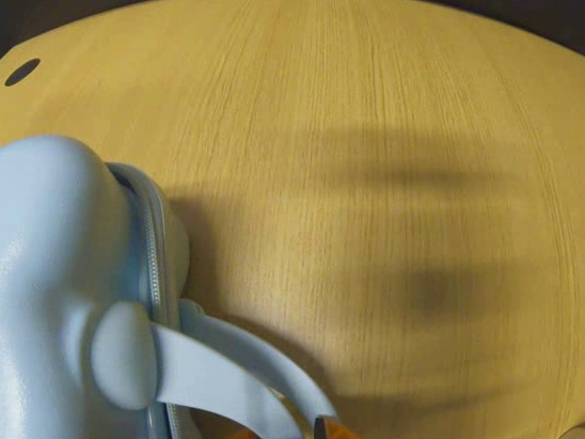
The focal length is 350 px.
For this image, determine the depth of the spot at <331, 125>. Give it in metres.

0.205 m, roughly.

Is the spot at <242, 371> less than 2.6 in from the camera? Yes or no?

No

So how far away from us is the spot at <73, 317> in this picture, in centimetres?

Around 7.4 cm.

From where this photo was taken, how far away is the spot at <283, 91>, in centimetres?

Estimated at 21.7 cm.

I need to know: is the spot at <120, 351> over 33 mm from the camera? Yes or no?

Yes

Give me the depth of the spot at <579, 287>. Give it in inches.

Roughly 6.4 in from the viewpoint.

